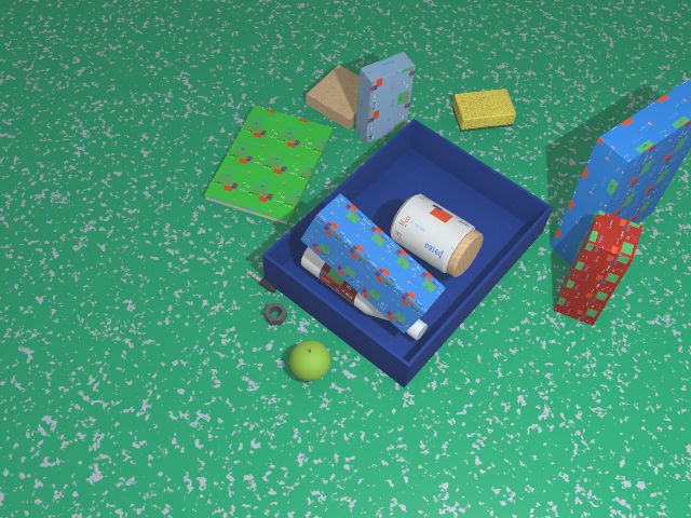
Using depth, how far is the nut at (275, 309) from the jar at (436, 235) (m)? Roughly is fine.
=> about 0.3 m
How far does the camera sit from the nut at (275, 309) (m)? Roughly is fine.
=> about 1.4 m
Which has the lower depth value, point (487, 2) or the jar at (436, 235)?
=> the jar at (436, 235)
At what distance from the camera does the box at (598, 267) appear (m)? Roughly is fine.
=> about 1.2 m
What depth would a depth sensor at the camera report for point (435, 183) (m)? Roughly is fine.
=> about 1.5 m
Tell me the distance from the viewpoint to point (674, 166). Use m. Roughly is fine.
=> about 1.4 m
